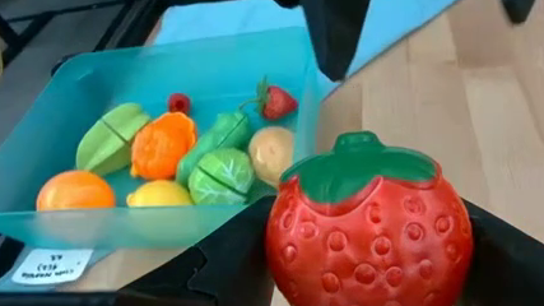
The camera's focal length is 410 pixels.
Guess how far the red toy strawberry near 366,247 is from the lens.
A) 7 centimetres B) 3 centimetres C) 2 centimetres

A

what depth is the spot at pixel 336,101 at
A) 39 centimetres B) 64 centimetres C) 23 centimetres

A

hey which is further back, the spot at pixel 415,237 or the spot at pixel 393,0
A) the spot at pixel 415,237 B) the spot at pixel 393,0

B

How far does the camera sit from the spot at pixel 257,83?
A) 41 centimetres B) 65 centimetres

A

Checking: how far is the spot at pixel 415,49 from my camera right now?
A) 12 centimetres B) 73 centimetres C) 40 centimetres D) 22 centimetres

C

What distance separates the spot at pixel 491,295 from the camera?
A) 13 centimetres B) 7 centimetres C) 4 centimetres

B

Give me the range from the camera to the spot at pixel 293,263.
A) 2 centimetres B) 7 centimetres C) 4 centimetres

B

